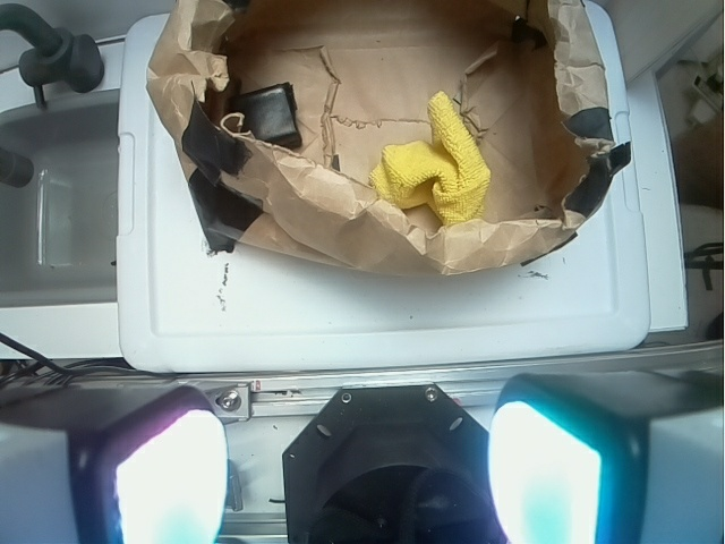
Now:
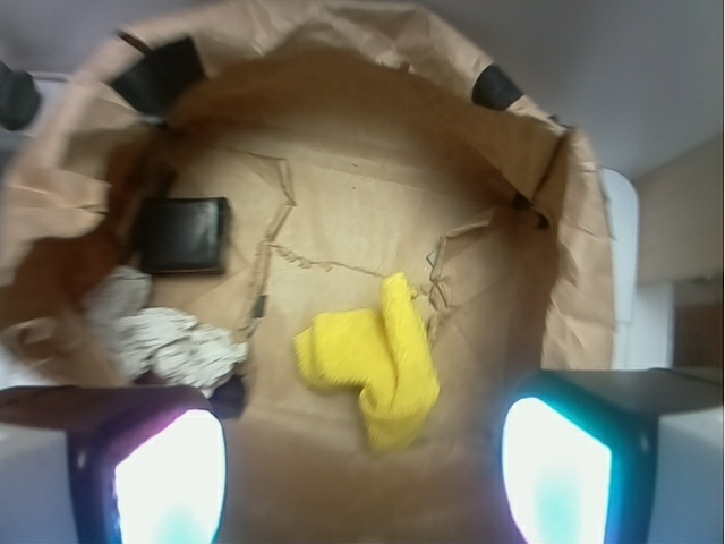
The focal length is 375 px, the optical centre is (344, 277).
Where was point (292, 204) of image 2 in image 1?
[338, 82]
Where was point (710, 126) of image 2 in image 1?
out of view
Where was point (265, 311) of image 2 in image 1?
[340, 166]
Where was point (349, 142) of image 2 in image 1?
[370, 22]
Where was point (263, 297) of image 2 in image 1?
[336, 156]
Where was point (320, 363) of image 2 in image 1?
[396, 177]
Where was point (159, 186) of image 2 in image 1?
[232, 90]
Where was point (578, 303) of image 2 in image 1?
[573, 53]
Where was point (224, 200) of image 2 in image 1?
[289, 84]
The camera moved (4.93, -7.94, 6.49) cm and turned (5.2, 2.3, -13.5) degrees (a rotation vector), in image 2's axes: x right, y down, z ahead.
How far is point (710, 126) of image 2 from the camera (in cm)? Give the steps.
Same point in image 1: out of view, so can't triangulate
Estimated depth ≈ 18.3 cm
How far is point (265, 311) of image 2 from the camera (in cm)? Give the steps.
Same point in image 1: (340, 166)
Lens distortion: small
Corrected for the turn = (340, 166) rotated by (-5.2, -2.3, 13.5) degrees = (347, 202)
Shift in y = 202 − 311 = -109 px
Pixels from centre = 202 − 277 = -75 px
Depth = (focal length × move down − pixels from centre × move ahead) / shift = (375 × (-7.94) − (-75) × 6.49) / (-109) = (-2977.5 − (-486.75)) / (-109) = -2490.75 / (-109) = 22.9 cm
